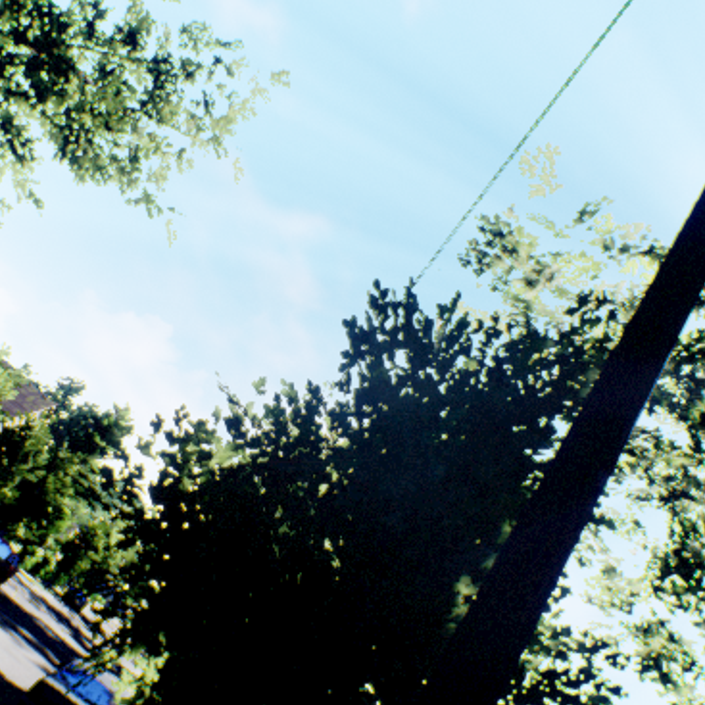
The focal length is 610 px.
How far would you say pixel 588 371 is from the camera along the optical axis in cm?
487

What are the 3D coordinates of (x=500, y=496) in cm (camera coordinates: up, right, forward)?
(-97, 95, 422)

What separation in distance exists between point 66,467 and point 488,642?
115ft

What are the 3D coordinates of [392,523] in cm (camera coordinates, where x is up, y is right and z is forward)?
(-107, 22, 385)

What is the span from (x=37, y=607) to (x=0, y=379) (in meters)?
19.8

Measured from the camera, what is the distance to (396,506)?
4012 millimetres

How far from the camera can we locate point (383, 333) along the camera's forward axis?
4.40m

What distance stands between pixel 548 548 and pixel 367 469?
2.26m

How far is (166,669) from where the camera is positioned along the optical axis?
157 inches

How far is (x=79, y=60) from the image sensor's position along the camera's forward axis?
900 inches

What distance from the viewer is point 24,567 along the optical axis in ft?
150

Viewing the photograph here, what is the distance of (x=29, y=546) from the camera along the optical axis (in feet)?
150

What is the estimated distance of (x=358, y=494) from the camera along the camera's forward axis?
3.96m

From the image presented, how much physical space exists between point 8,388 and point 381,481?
18.3 m

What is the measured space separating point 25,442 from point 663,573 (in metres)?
24.1

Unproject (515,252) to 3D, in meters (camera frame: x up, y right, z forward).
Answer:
(1.76, 2.83, 11.46)

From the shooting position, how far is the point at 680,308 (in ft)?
9.66
